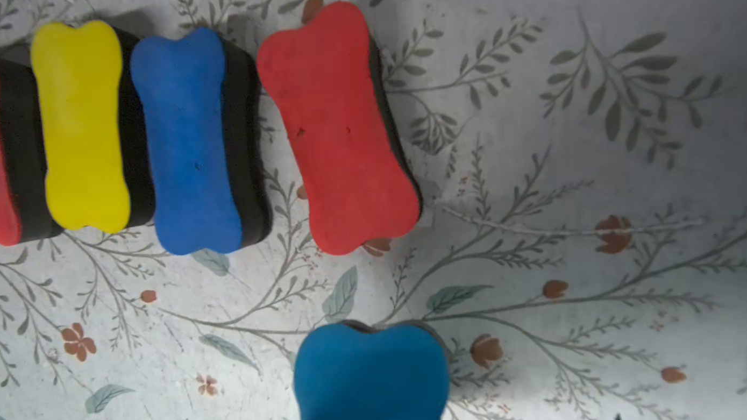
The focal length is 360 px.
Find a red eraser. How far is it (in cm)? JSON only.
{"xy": [339, 124], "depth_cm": 11.5}
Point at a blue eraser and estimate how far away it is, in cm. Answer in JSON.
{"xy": [370, 382], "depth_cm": 8.4}
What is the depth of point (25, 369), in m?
0.186
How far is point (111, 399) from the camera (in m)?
0.177
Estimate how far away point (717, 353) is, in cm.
12.2
